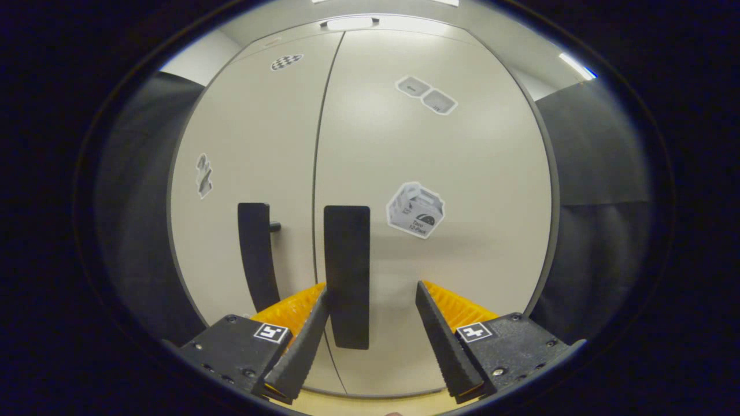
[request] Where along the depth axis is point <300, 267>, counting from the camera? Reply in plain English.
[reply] Seen from the camera, point <300, 267> lies at a depth of 0.150 meters.
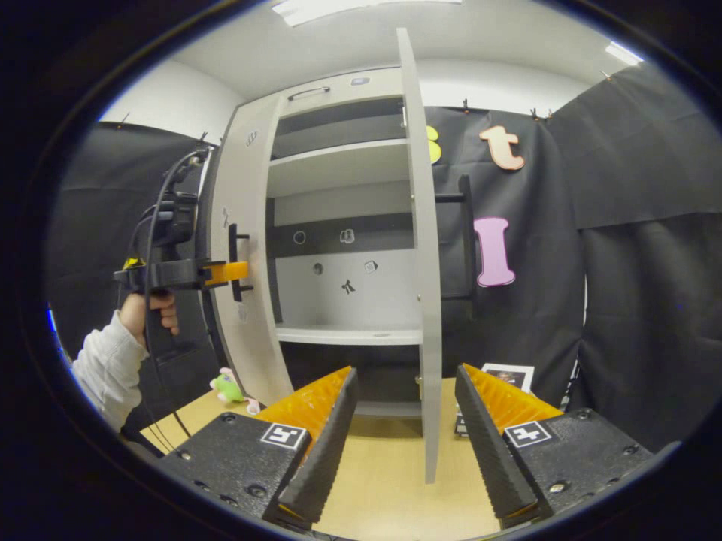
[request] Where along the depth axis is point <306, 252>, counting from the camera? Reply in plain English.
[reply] Seen from the camera, point <306, 252> lies at a depth of 0.795 meters.
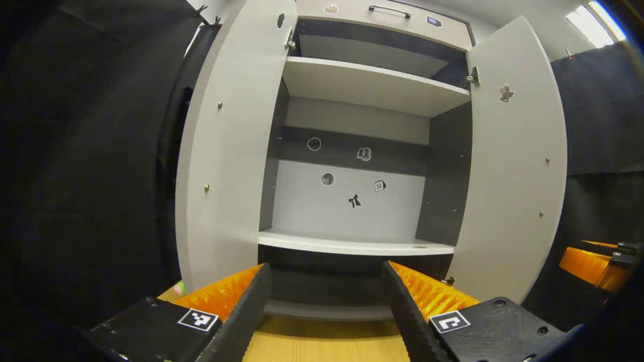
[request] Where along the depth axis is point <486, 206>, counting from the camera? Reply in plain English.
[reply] Seen from the camera, point <486, 206> lies at a depth of 0.373 meters.
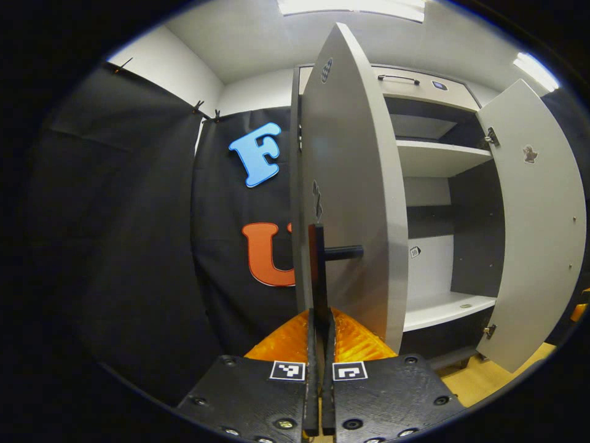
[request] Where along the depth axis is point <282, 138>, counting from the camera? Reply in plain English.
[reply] Seen from the camera, point <282, 138> lies at a depth of 0.847 meters.
